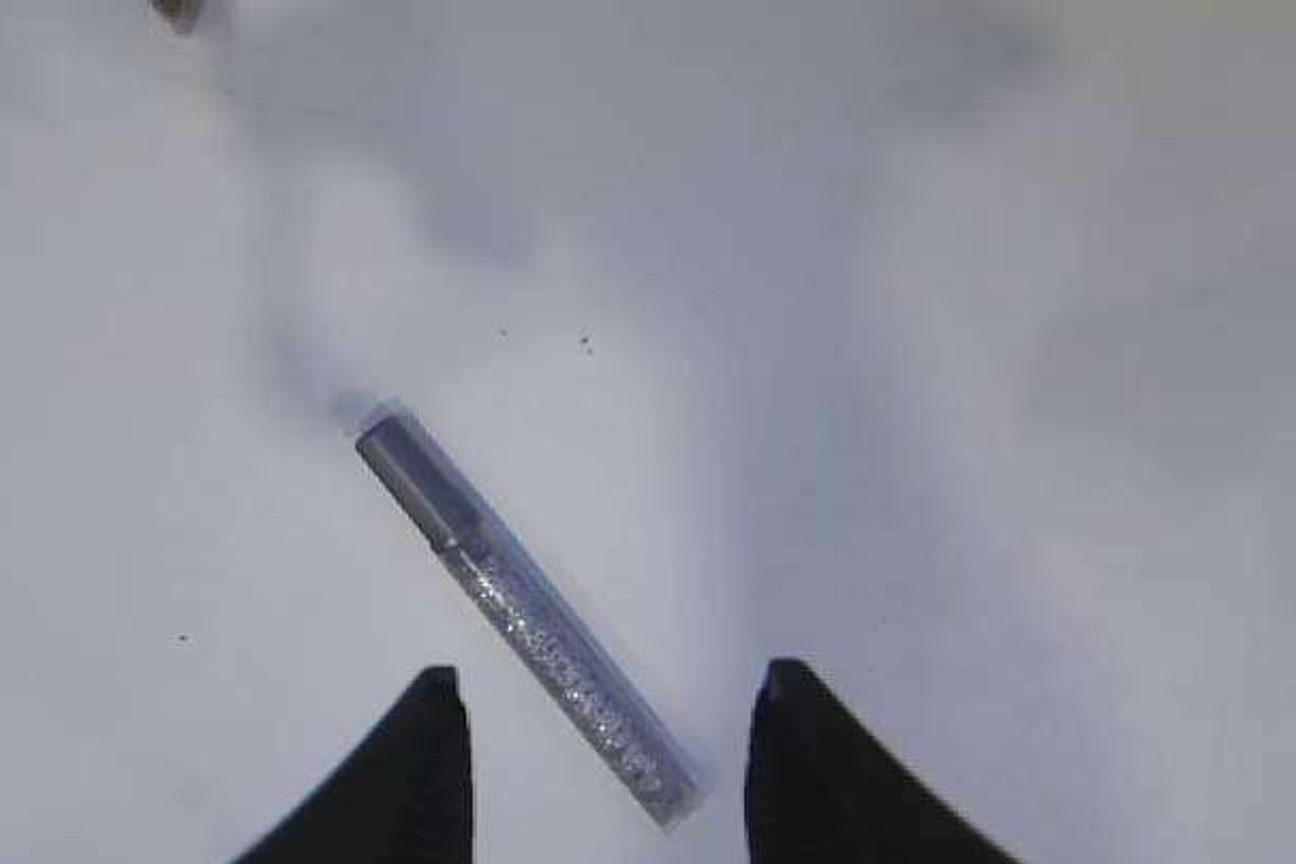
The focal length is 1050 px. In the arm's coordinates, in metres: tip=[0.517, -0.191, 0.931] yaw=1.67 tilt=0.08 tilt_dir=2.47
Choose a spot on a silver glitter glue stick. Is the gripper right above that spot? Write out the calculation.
Silver glitter glue stick: at (467, 535)
Where the gripper would land: (561, 375)
Gap right in the picture ≈ -0.023 m
Gap up in the picture ≈ -0.035 m
Picture right, in the arm's axes = (cos(yaw), sin(yaw)) = (cos(1.67), sin(1.67)) = (-0.099, 0.995)
Picture up, in the arm's axes = (-sin(yaw), cos(yaw)) = (-0.995, -0.099)
Move = gap right * picture right + gap up * picture up = -0.023 * (-0.099, 0.995) + (-0.035) * (-0.995, -0.099) = (0.037, -0.019) m
Target = tip + move = (0.517, -0.191) + (0.037, -0.019) = (0.554, -0.210) m
Distance to move = sqrt(0.037^2 + (-0.019)^2) = 0.042 m
Lined up (within 0.02 m)? 0.042 >= 0.02, so no
